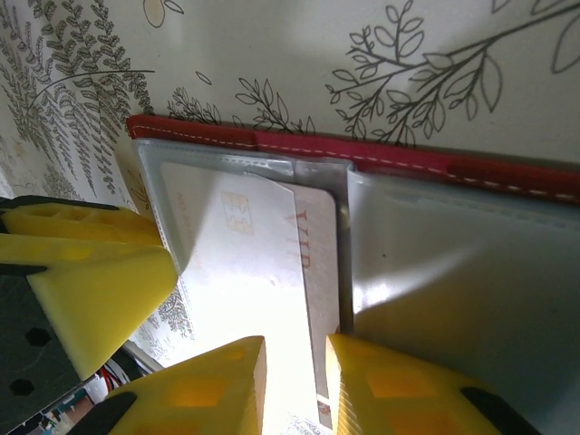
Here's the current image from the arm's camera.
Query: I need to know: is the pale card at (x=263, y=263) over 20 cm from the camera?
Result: No
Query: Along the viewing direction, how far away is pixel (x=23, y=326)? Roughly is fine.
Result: 9 cm
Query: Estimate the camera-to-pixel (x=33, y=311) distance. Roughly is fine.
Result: 9 cm
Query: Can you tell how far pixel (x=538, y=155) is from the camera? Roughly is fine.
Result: 5 cm
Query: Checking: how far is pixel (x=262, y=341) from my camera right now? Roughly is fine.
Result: 9 cm
